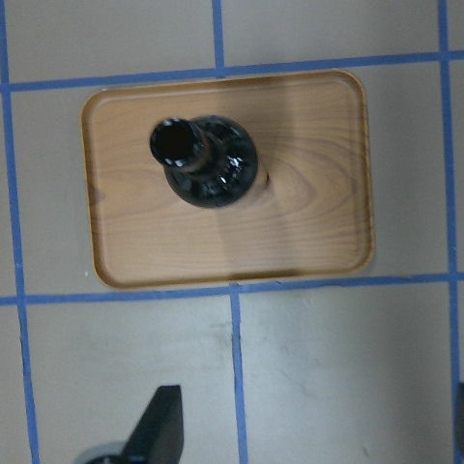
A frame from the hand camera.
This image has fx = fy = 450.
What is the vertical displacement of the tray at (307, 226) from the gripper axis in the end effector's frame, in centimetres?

About 3.0 cm up.

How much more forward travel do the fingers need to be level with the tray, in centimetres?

33.7 cm in the pointing direction.

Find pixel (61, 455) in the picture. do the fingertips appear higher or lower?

The fingertips are higher in the picture.

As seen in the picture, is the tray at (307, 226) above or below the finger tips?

The tray at (307, 226) appears above the finger tips in the picture.

